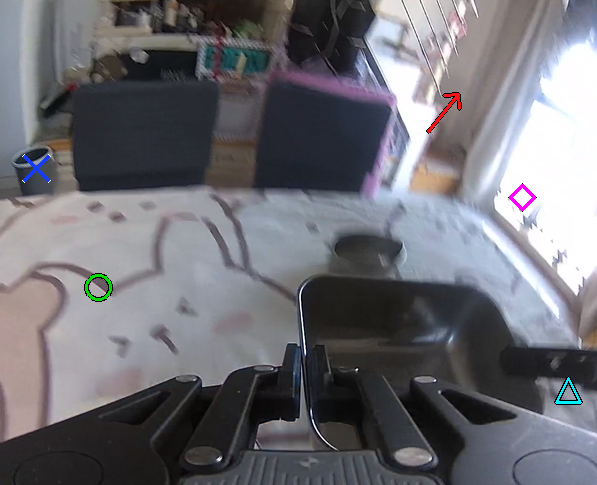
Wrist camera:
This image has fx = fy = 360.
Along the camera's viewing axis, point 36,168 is one hundred forty-nine centimetres out.
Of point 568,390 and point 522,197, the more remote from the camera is point 522,197.
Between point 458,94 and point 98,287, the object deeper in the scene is point 458,94.
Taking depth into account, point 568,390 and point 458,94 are two hundred ninety-one centimetres apart.
